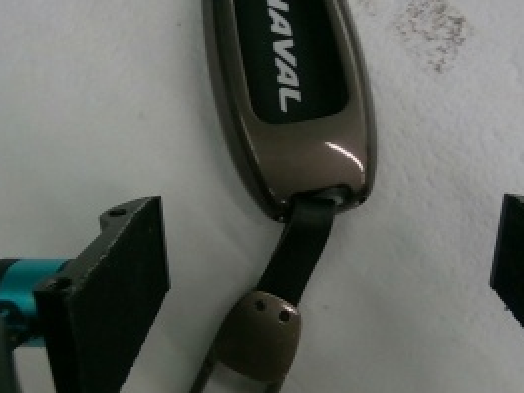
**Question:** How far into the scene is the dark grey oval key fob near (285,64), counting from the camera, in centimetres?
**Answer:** 11.6 cm.

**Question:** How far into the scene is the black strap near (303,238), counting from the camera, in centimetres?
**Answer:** 10.9 cm.

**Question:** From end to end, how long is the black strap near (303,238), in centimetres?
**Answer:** 2.7 cm.

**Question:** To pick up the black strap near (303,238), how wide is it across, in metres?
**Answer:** 0.011 m.

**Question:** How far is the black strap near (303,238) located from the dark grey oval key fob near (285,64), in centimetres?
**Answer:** 4.7 cm.

